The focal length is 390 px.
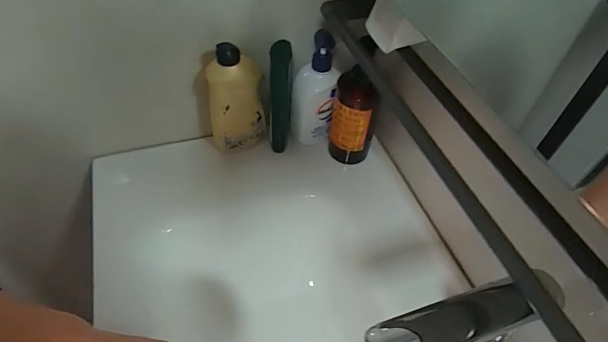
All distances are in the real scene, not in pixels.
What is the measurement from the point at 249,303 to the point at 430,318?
0.389 metres

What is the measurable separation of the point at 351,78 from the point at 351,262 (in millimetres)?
285

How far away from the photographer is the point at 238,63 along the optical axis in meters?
0.550

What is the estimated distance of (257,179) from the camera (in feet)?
2.248

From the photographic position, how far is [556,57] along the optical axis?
0.950m

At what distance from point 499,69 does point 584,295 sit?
0.737 meters

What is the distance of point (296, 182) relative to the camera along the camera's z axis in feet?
2.198

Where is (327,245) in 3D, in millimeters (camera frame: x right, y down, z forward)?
(38, 119, 622)

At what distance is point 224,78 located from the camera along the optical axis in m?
0.554

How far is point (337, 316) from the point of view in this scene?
63.2cm

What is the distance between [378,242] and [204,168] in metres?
0.325

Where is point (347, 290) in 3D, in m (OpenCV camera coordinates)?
(0.069, 0.190, 0.623)

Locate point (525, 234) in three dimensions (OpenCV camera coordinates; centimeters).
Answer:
(24.2, 6.9, 42.5)

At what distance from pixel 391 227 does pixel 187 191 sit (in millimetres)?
352

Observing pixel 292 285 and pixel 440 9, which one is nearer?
pixel 292 285

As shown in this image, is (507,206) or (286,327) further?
(286,327)

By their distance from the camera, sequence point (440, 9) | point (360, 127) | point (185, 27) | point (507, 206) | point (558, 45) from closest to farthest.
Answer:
point (507, 206) < point (185, 27) < point (360, 127) < point (440, 9) < point (558, 45)

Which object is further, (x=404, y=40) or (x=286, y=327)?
(x=286, y=327)

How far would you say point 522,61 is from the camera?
97.3 centimetres

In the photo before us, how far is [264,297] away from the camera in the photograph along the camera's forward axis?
0.640 m

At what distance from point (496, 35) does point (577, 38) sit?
18.1 centimetres

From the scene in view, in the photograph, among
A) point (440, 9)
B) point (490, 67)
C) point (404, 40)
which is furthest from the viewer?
point (490, 67)

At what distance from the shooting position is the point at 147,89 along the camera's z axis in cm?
61.1
